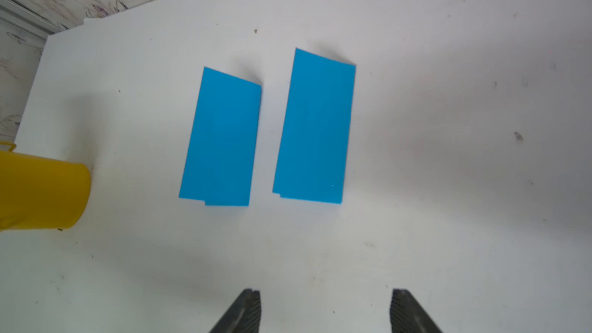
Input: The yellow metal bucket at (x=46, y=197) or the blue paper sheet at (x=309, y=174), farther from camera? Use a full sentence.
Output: Of the yellow metal bucket at (x=46, y=197) and the blue paper sheet at (x=309, y=174), the one sitting further away is the yellow metal bucket.
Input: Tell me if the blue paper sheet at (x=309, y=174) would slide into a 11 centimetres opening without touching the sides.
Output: yes
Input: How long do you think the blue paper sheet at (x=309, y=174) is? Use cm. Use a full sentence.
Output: The actual length of the blue paper sheet at (x=309, y=174) is close to 11.6 centimetres.
